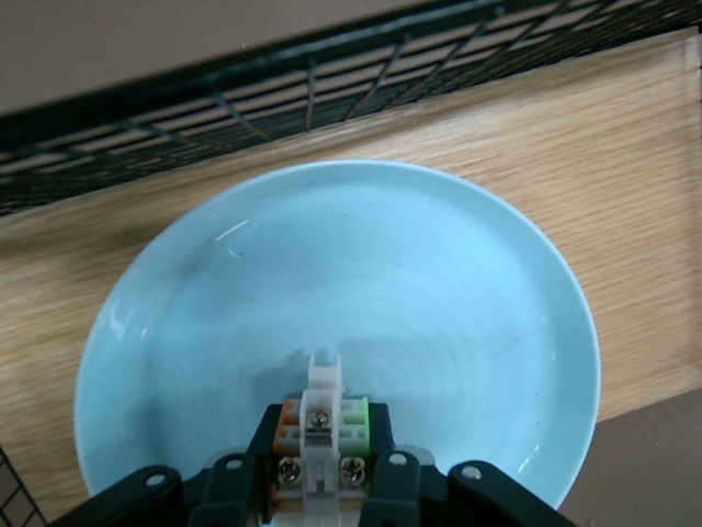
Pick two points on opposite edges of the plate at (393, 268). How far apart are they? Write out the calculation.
Real span ≈ 17.4 cm
Edges: (95, 323), (596, 337)
Span in the image = √((596 − 95)² + (337 − 323)²) = 501 px
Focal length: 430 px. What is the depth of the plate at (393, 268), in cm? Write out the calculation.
Distance = focal length × real span / span in the image = 430 × 17.4 / 501 = 14.9 cm
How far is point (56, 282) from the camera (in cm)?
14.5
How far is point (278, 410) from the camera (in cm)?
15.3
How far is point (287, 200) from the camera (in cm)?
14.1
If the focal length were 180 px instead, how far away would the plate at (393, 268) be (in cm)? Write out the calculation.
Distance = focal length × real span / span in the image = 180 × 17.4 / 501 = 6.3 cm
